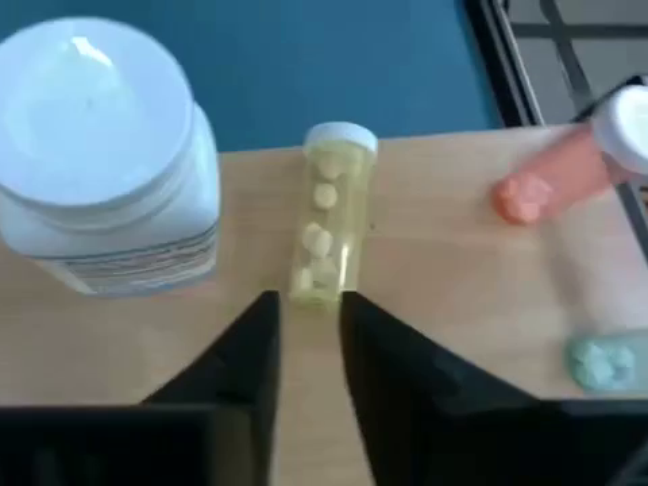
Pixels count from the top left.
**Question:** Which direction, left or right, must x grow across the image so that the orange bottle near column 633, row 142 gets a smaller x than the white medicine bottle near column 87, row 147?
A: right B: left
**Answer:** B

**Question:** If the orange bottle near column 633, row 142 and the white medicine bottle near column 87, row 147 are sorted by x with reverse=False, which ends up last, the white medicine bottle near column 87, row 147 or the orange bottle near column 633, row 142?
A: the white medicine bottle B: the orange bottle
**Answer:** B

